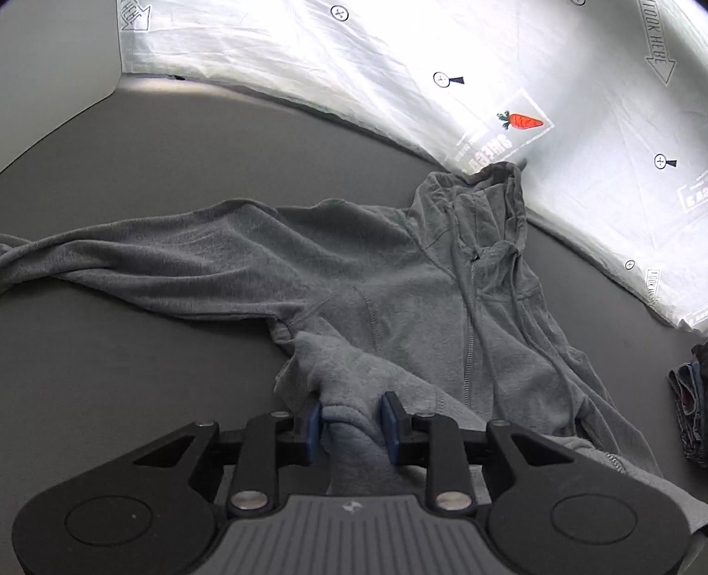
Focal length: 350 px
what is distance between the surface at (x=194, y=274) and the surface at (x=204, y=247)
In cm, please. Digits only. 3.7
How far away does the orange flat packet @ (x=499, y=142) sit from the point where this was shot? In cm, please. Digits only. Not visible
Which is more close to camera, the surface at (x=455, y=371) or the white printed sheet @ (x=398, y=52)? surface at (x=455, y=371)
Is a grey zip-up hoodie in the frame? Yes
